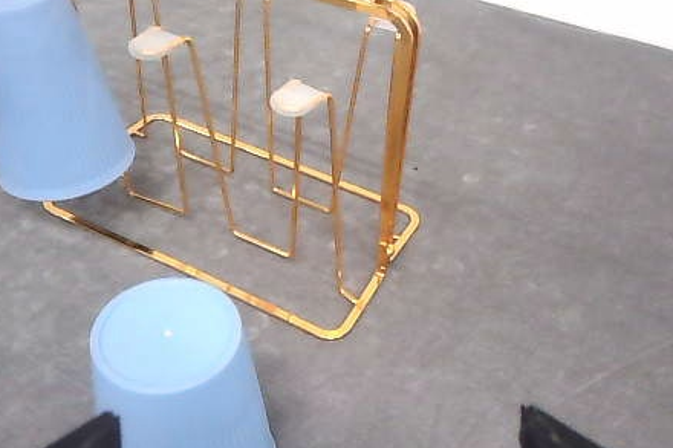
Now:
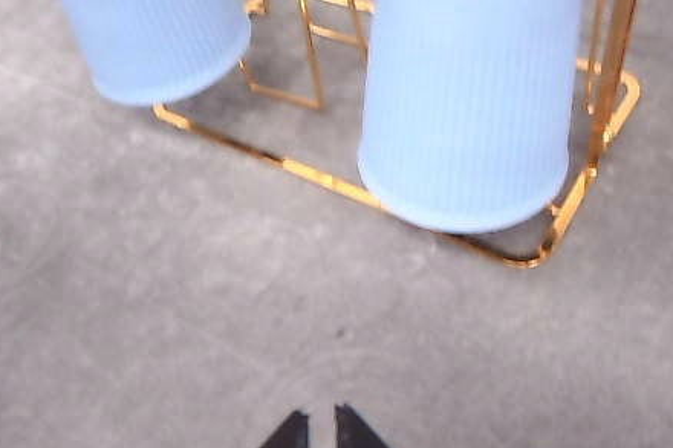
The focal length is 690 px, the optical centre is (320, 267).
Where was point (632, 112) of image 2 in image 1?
[412, 235]
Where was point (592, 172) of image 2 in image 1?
[381, 274]
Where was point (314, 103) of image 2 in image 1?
[180, 209]
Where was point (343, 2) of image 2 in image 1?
[206, 133]
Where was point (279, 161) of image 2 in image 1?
[149, 252]
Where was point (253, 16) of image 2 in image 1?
[134, 137]
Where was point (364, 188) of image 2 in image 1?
[215, 276]
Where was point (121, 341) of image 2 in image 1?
[4, 387]
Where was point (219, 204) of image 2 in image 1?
[96, 282]
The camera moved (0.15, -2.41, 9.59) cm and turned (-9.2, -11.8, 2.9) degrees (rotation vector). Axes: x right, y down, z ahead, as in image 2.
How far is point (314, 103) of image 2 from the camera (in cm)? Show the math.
Same point in image 1: (180, 209)
Lens distortion: small
With the camera's turn undone = (180, 209) rotated by (9.2, 11.8, -2.9) degrees = (317, 101)
Parallax in x = 317 − 314 = 3 px, too small to triangulate
Estimated depth ≈ 36.5 cm
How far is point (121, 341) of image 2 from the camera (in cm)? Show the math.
Same point in image 1: (4, 387)
Lens distortion: small
With the camera's turn undone = (4, 387) rotated by (9.2, 11.8, -2.9) degrees = (170, 282)
Parallax in y = 282 − 341 = -59 px
Pixels from centre = 282 − 267 = 15 px
Depth = (focal length × move down − pixels from centre × move ahead) / parallax = (690 × (-2.41) − 15 × 9.59) / (-59) = (-1662.9 − 143.85) / (-59) = -1806.75 / (-59) = 30.6 cm
